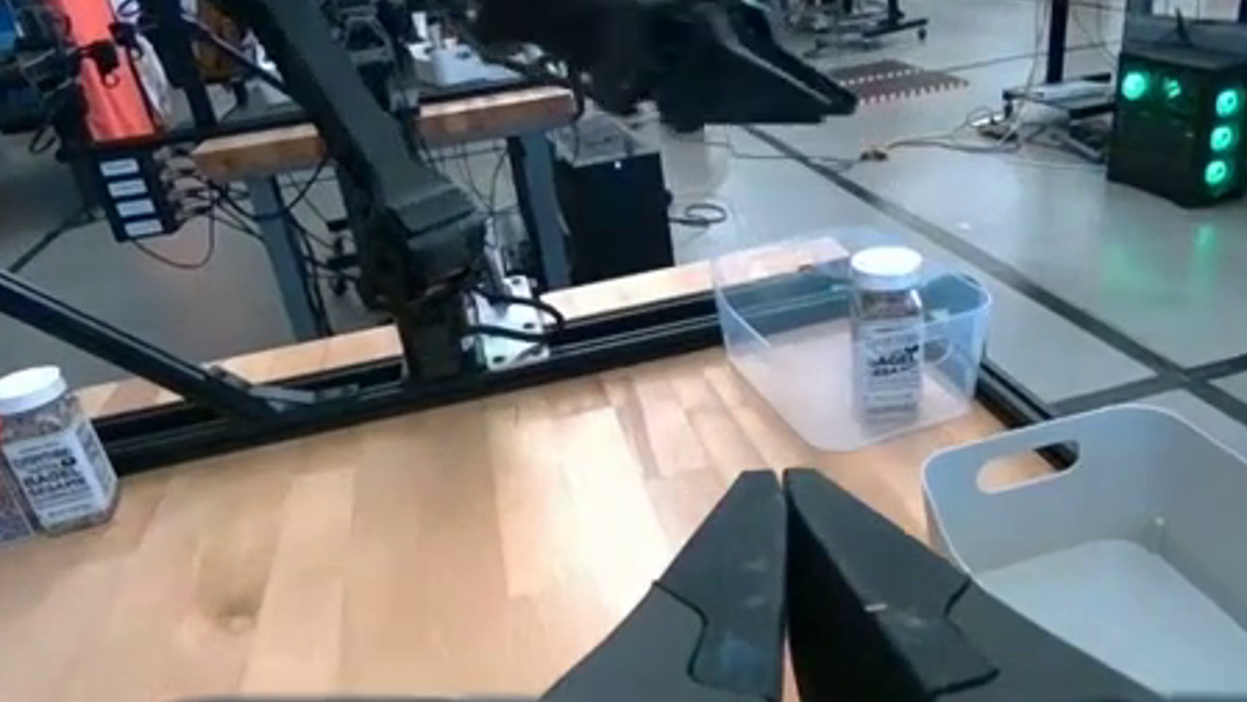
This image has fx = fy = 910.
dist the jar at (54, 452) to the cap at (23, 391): 4.4 centimetres
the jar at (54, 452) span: 11.0 centimetres
